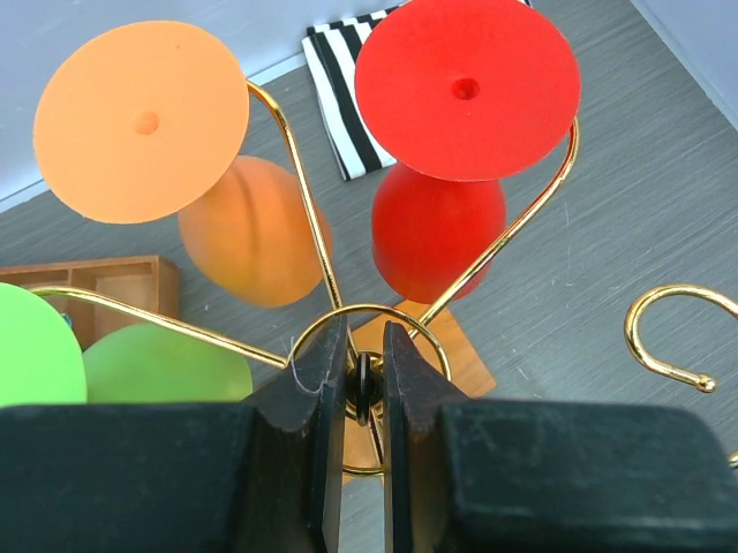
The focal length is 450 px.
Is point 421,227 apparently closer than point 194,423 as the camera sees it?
No

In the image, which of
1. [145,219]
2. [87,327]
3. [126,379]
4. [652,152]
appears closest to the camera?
[145,219]

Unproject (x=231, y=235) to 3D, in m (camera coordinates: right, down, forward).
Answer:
(-0.065, -0.020, 0.212)

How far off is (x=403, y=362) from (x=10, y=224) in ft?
1.875

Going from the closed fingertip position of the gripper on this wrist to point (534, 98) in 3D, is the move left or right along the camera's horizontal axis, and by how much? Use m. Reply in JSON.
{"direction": "right", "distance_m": 0.056}

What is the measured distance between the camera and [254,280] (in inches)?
9.21

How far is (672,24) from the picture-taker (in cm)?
56.5

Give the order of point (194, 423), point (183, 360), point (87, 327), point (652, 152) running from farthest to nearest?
point (652, 152) > point (87, 327) > point (183, 360) > point (194, 423)

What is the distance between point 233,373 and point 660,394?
1.416ft

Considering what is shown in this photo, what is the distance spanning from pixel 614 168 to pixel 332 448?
53.6 cm

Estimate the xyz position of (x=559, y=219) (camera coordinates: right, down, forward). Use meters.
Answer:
(0.212, -0.066, 0.501)

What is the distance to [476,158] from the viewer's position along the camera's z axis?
14.1 centimetres

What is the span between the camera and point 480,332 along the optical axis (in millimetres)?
474

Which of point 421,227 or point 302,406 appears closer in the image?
point 302,406

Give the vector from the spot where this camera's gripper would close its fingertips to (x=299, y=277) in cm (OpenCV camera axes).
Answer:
(-3.8, -1.8, 10.8)

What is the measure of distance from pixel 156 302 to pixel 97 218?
1.037 feet

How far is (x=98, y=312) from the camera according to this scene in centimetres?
47.1

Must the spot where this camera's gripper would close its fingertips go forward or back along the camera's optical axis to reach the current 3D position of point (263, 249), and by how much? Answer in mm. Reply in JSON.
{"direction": "forward", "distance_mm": 74}

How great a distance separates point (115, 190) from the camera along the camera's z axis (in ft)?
0.468

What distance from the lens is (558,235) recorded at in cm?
49.7

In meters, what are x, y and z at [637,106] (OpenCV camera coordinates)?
(0.319, -0.205, 0.532)

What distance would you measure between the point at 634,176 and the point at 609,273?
0.122 metres

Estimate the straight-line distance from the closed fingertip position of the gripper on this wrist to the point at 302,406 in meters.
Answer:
0.073

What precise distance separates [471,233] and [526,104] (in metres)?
0.083

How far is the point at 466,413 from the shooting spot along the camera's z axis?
0.038 m

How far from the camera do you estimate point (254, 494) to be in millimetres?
43

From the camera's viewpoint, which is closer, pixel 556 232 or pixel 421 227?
pixel 421 227
